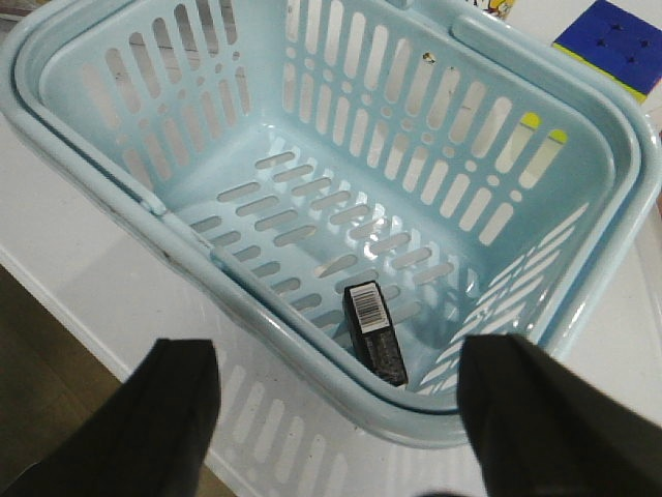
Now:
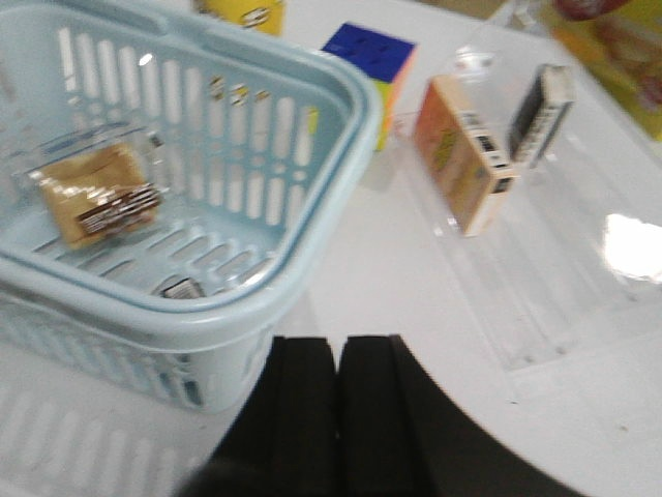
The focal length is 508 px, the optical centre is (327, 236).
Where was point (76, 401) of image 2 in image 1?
[243, 359]
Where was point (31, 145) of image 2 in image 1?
[241, 90]
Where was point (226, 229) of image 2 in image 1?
[410, 217]
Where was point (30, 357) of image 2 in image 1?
[210, 304]
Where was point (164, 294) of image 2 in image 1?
[347, 294]
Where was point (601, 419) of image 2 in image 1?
out of view
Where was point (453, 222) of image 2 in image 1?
out of view
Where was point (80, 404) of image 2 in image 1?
[246, 364]
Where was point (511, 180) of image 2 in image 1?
out of view
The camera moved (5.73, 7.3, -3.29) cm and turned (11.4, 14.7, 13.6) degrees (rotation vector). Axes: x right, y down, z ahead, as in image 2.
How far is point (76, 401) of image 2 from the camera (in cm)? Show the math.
Match in image 1: (243, 359)
Lens distortion: small
Corrected for the turn = (243, 359) rotated by (-11.4, -14.7, -13.6) degrees = (139, 523)
Shift in y = 523 - 401 = 122 px
Pixels from centre = 523 - 236 = 287 px
Depth = (focal length * move down - pixels from centre * move ahead) / shift = (508 * 7.3 - 287 * (-3.29)) / 122 = (3708.4 - (-944.23)) / 122 = 4652.63 / 122 = 38.1 cm
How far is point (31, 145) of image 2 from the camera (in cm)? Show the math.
Match in image 1: (241, 90)
Lens distortion: small
Corrected for the turn = (241, 90) rotated by (-11.4, -14.7, -13.6) degrees = (81, 228)
Shift in y = 228 - 145 = 83 px
Pixels from centre = 228 - 236 = -8 px
Depth = (focal length * move down - pixels from centre * move ahead) / shift = (508 * 7.3 - (-8) * (-3.29)) / 83 = (3708.4 - 26.32) / 83 = 3682.08 / 83 = 44.4 cm
